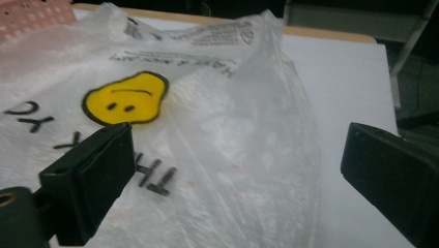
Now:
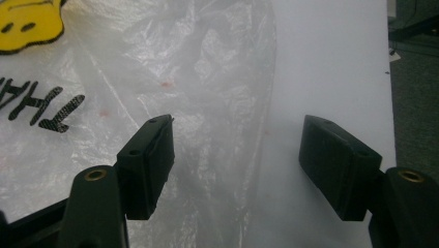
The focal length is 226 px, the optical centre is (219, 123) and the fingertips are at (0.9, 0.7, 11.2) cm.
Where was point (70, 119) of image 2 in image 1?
[168, 185]
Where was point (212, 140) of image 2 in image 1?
[277, 215]
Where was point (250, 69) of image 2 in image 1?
[301, 164]
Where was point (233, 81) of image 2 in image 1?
[290, 171]
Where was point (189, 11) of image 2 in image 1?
[253, 114]
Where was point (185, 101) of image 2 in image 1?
[253, 182]
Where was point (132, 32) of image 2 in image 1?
[208, 122]
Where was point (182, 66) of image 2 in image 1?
[249, 154]
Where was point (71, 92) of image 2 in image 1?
[167, 164]
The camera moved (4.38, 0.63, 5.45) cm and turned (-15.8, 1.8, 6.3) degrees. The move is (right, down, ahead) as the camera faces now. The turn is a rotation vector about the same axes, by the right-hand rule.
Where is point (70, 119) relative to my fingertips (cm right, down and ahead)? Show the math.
Match in image 1: (168, 185)
Lens distortion: small
Corrected for the turn = (168, 185) rotated by (15.8, -1.8, -6.3) degrees = (166, 127)
Disparity in x = 166 - 70 = 96 px
Pixels from centre = 166 - 219 = -53 px
Depth = (focal length * move right - pixels from centre * move ahead) / disparity = (226 * 4.38 - (-53) * 5.45) / 96 = (989.88 - (-288.85)) / 96 = 1278.73 / 96 = 13.3 cm
Right of the camera = (x - centre x) * depth / focal length = (70 - 219) * 13.3 / 226 = -8.8 cm
Down from the camera = (y - centre y) * depth / focal length = (119 - 123) * 13.3 / 226 = -0.2 cm
Offset = (right, down, depth) - fingertips = (-8.8, -0.2, 13.3) - (0.9, 0.7, 11.2) = (-9.7, -0.9, 2.1) cm
Would closing now pinch that exact spot? no
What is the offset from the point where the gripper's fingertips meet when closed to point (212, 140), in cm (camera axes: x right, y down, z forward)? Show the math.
Match in image 1: (277, 215)
Lens distortion: small
Corrected for the turn = (277, 215) rotated by (15.8, -1.8, -6.3) degrees = (272, 142)
Disparity in x = 272 - 212 = 60 px
Pixels from centre = 272 - 219 = 53 px
Depth = (focal length * move right - pixels from centre * move ahead) / disparity = (226 * 4.38 - 53 * 5.45) / 60 = (989.88 - 288.85) / 60 = 701.03 / 60 = 11.7 cm
Right of the camera = (x - centre x) * depth / focal length = (212 - 219) * 11.7 / 226 = -0.4 cm
Down from the camera = (y - centre y) * depth / focal length = (140 - 123) * 11.7 / 226 = 0.9 cm
Offset = (right, down, depth) - fingertips = (-0.4, 0.9, 11.7) - (0.9, 0.7, 11.2) = (-1.3, 0.2, 0.5) cm
Would closing now pinch that exact spot? yes
